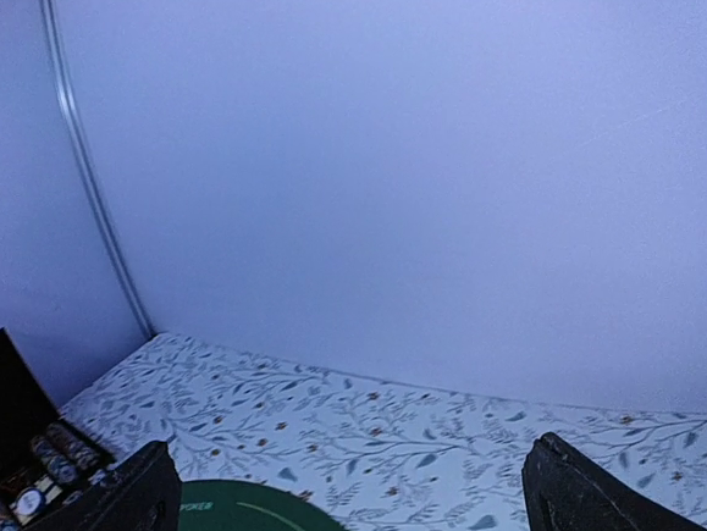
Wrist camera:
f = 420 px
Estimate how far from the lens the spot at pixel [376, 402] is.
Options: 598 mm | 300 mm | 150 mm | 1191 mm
598 mm
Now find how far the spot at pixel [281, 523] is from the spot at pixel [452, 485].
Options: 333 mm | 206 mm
206 mm
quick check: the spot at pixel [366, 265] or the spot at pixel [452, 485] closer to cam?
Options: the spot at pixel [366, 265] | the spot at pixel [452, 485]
the spot at pixel [452, 485]
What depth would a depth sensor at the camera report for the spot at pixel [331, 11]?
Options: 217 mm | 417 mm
417 mm
